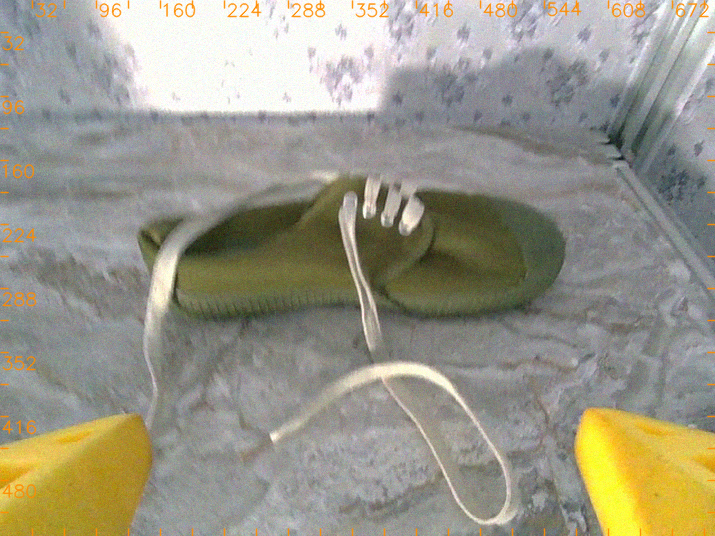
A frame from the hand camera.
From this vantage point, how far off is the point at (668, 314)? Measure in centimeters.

28.2 cm

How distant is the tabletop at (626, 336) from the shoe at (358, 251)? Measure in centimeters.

17.7 cm

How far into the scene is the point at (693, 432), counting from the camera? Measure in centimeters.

7.7 cm

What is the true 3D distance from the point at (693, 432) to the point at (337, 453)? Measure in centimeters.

17.1 cm

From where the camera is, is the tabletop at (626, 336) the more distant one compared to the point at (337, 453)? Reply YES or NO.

YES

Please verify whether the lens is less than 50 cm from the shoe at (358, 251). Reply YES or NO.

YES

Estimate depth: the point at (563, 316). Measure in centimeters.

28.0 cm

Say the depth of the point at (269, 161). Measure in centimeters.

39.9 cm

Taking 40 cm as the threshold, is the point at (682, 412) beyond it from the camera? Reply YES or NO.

NO

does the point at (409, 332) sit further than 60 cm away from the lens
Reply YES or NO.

NO

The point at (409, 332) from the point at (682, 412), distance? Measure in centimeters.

15.4 cm

